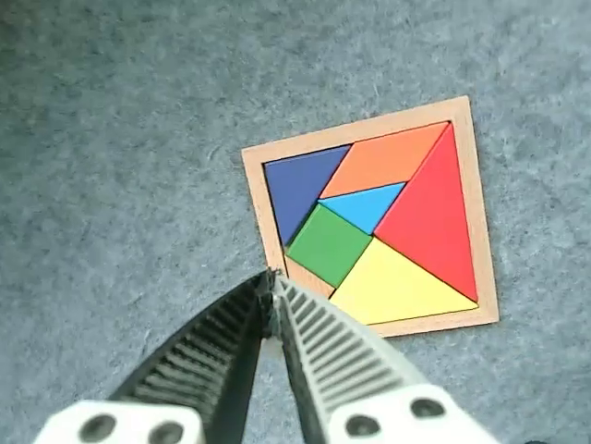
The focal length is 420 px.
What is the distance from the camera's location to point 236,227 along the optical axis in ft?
0.81

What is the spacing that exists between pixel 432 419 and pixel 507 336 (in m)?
0.19

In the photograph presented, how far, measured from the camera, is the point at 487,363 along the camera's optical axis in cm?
24.2

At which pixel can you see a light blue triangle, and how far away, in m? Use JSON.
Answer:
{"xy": [369, 204], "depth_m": 0.223}

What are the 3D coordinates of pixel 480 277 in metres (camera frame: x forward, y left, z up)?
(0.224, -0.099, -0.029)

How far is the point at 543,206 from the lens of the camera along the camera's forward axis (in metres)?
0.22

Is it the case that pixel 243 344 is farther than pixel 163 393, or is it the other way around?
pixel 243 344

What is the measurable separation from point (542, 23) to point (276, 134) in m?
0.14

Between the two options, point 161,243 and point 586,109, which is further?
point 161,243

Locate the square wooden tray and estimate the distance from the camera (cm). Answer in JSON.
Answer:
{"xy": [256, 204], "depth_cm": 23.2}

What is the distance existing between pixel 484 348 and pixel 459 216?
0.266 ft

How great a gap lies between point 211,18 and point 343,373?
202mm

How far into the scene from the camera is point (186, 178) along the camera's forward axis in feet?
0.80

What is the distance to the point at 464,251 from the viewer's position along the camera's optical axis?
0.22 meters

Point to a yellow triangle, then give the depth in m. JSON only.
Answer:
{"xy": [397, 288], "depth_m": 0.231}

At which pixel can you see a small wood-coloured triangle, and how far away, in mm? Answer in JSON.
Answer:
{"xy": [304, 276], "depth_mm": 237}

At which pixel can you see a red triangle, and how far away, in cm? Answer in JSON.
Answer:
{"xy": [429, 223], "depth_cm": 22.1}

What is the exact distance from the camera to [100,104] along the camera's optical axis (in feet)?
0.79

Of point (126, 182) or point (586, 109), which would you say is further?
point (126, 182)

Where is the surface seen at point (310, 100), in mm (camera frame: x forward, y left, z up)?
(225, -8, 66)

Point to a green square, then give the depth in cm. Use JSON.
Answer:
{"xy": [330, 244], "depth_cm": 23.1}

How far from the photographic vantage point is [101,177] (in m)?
0.25

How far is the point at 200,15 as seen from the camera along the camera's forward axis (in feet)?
0.73
